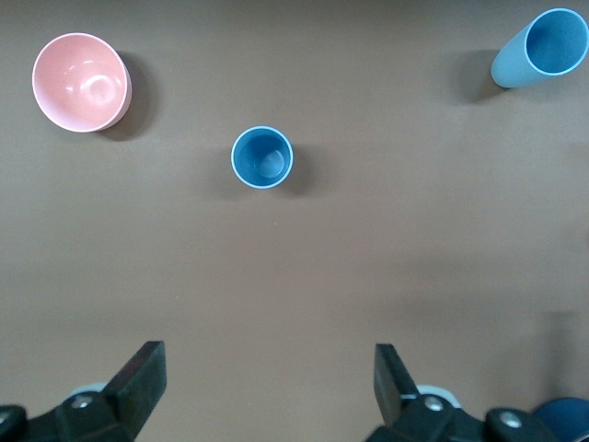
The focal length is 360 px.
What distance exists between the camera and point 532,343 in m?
0.580

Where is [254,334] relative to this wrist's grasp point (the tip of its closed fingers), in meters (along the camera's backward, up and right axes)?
(-0.426, -0.126, -0.059)

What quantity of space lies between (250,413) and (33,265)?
17.34 inches

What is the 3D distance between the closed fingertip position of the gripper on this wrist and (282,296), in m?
0.422

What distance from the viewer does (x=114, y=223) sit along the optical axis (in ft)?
1.883

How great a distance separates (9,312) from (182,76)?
1.603 ft

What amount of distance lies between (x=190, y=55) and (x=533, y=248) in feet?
2.022

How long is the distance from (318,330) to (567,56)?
20.68 inches

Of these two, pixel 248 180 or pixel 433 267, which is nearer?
pixel 248 180

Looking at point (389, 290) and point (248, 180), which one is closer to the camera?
point (248, 180)

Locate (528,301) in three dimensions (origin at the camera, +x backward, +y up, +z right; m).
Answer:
(-0.573, -0.128, 0.376)

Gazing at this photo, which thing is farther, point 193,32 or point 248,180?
point 193,32

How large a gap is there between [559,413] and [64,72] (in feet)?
3.023

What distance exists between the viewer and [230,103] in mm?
550

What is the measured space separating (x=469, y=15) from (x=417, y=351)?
0.530 m

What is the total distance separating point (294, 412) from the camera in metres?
0.603

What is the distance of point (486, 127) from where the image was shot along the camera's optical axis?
0.545 metres

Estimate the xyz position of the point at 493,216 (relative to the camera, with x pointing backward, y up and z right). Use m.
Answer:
(-0.559, 0.009, 0.311)

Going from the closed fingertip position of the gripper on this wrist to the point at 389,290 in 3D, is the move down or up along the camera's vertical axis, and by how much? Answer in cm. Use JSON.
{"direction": "down", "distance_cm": 5.0}

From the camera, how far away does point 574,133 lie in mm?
544

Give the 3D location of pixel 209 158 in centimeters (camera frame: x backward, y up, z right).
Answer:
(-56.0, 10.0, -13.7)

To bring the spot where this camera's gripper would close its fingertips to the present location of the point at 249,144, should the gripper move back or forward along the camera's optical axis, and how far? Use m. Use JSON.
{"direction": "forward", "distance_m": 0.333}

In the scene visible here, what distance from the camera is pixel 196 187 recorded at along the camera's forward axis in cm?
56.5

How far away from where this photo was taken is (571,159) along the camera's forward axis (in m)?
0.548

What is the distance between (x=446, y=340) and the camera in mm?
583
